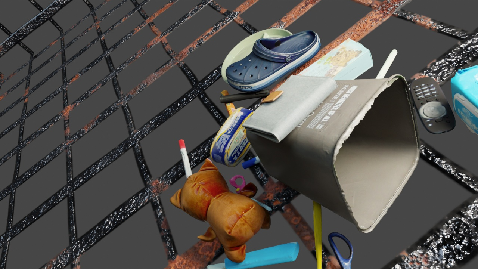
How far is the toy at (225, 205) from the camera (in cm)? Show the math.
Edge pixels: (186, 178), (256, 233)
True size ≈ 17.0 cm
Apparent size = sqrt((256 - 186)^2 + (233 - 178)^2) = 89 px
Focal length ≈ 340 px
Depth = focal length * true size / apparent size = 340 * 17.0 / 89 = 64.9 cm
